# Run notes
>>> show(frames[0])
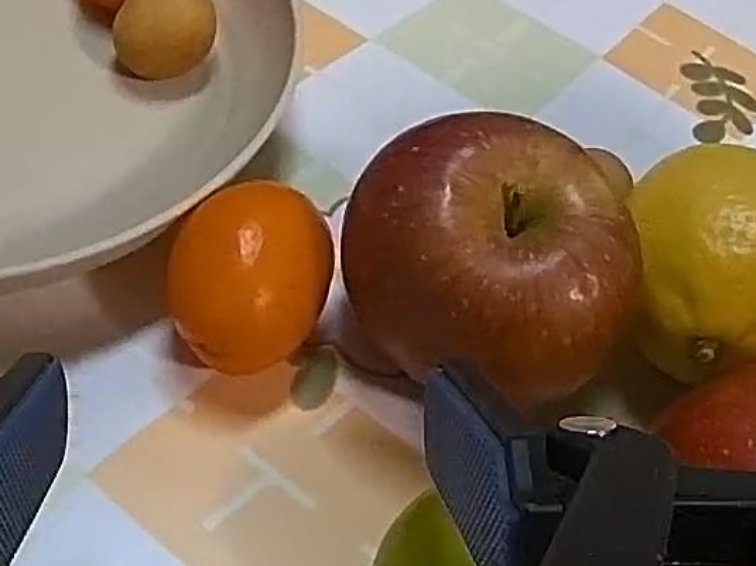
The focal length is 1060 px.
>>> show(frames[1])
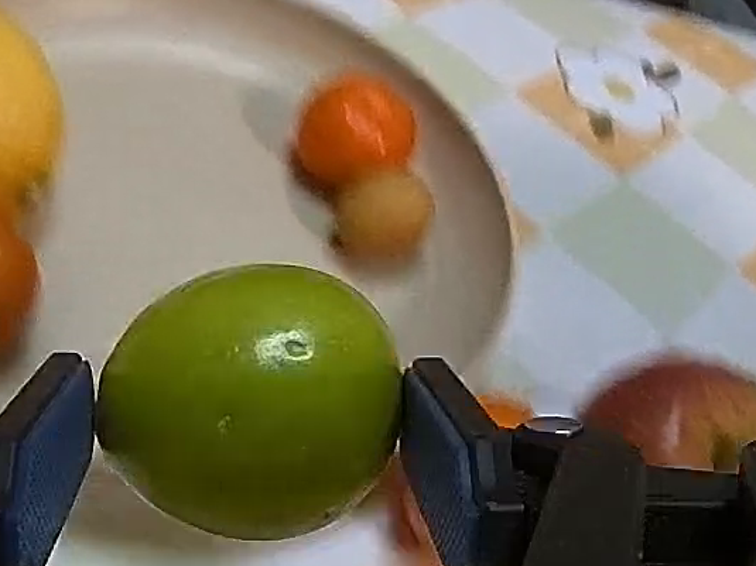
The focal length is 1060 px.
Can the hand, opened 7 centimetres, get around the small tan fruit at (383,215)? Yep
